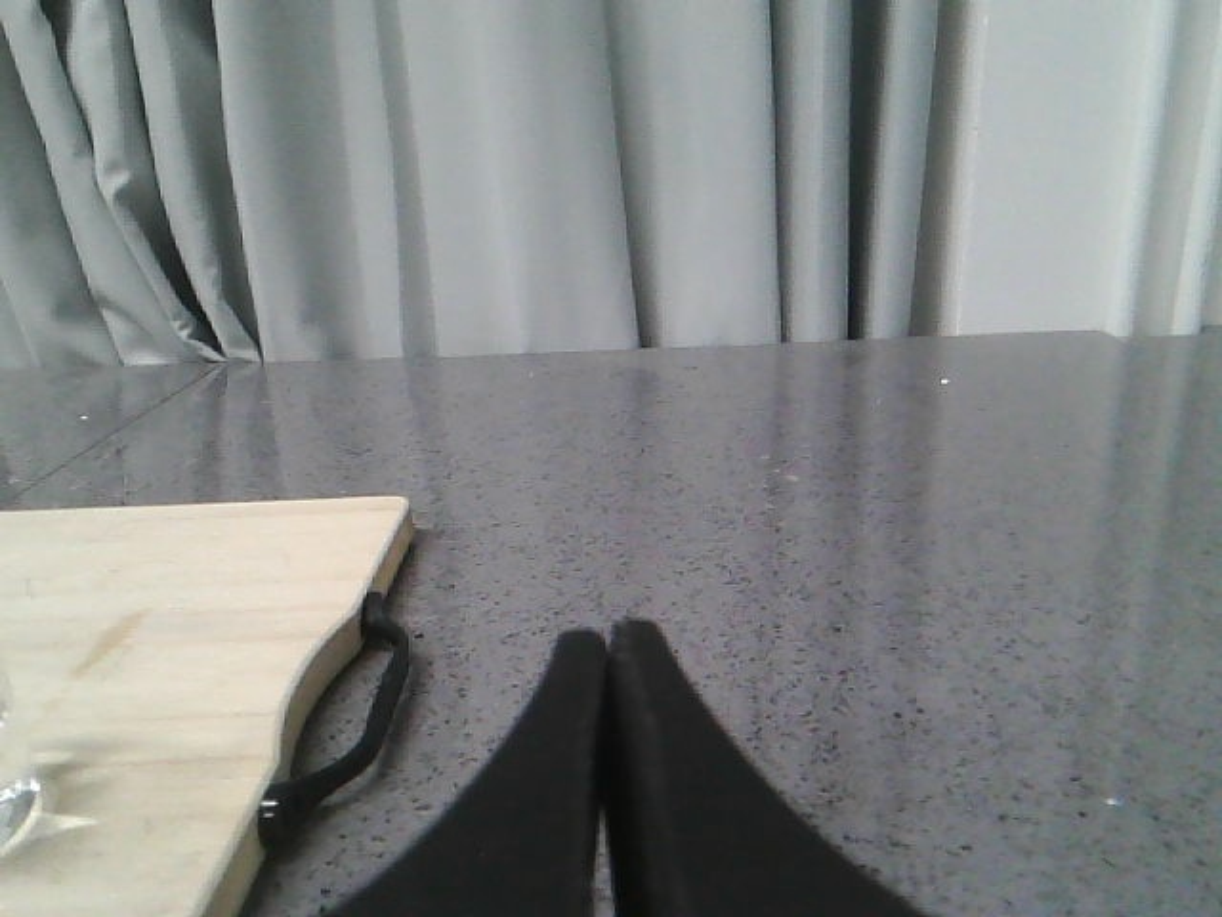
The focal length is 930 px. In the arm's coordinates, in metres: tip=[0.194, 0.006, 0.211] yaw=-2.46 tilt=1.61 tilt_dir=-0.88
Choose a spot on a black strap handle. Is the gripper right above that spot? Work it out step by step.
Black strap handle: at (291, 801)
Where the gripper would land: below the picture
Offset right in the picture ≈ -0.085 m
Offset up in the picture ≈ 0.096 m
Picture right, in the arm's axes = (cos(yaw), sin(yaw)) = (cos(-2.46), sin(-2.46)) = (-0.777, -0.630)
Picture up, in the arm's axes = (-sin(yaw), cos(yaw)) = (0.630, -0.777)
Move = offset right × picture right + offset up × picture up = -0.085 × (-0.777, -0.630) + 0.096 × (0.630, -0.777) = (0.127, -0.021) m
Target = tip + move = (0.194, 0.006) + (0.127, -0.021) = (0.321, -0.015) m
Distance to move = √(0.127² + (-0.021)²) = 0.129 m
Lined up (within 0.02 m)? 0.129 ≥ 0.02, so no
